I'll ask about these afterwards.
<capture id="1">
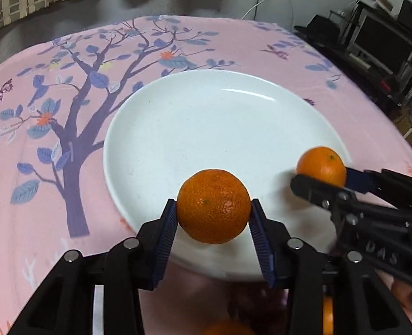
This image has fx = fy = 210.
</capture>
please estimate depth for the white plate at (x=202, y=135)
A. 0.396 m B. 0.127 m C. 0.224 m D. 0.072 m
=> C
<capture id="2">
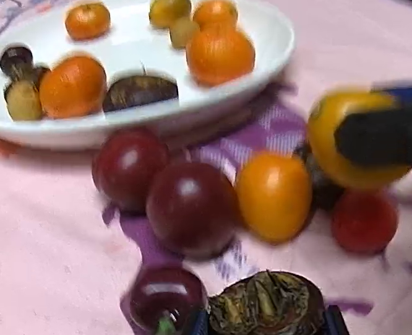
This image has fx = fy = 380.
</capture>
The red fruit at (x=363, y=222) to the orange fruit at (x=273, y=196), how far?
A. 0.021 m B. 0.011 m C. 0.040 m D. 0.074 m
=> C
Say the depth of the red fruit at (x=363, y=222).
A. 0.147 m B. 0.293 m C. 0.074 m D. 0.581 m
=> A
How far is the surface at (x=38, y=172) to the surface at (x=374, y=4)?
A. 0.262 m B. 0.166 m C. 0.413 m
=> C
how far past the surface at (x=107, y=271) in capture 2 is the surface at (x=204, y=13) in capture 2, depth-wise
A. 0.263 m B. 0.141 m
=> B
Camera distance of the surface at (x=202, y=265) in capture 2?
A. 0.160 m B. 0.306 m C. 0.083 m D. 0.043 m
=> A
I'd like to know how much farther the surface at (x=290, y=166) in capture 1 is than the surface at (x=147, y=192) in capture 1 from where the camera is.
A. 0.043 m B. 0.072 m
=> A
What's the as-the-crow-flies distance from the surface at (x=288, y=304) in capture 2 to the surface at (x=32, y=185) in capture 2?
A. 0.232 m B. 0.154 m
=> B
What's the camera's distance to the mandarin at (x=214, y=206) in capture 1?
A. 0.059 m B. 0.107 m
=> B
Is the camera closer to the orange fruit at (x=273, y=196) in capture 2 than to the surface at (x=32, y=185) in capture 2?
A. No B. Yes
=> B
